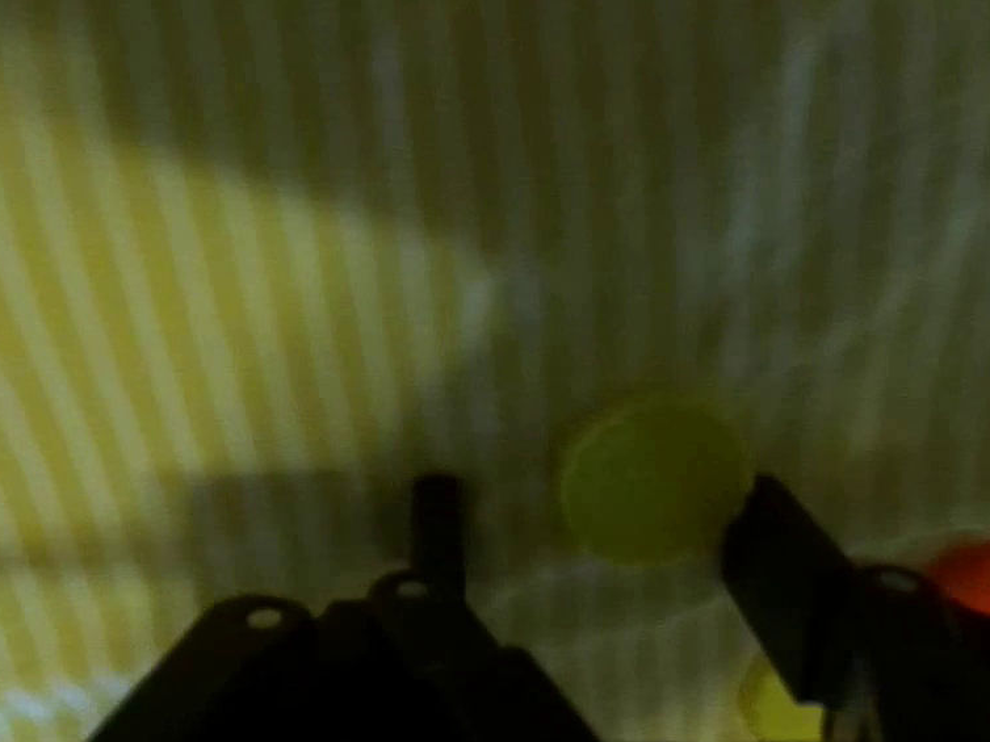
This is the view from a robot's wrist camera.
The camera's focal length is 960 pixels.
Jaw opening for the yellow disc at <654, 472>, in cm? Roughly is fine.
3cm
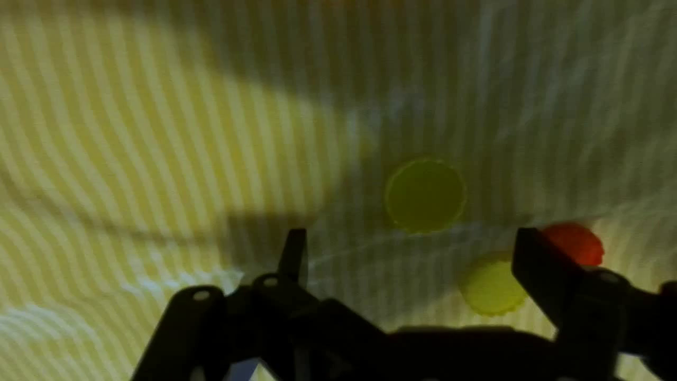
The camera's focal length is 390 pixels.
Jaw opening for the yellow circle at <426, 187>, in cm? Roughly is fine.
3cm
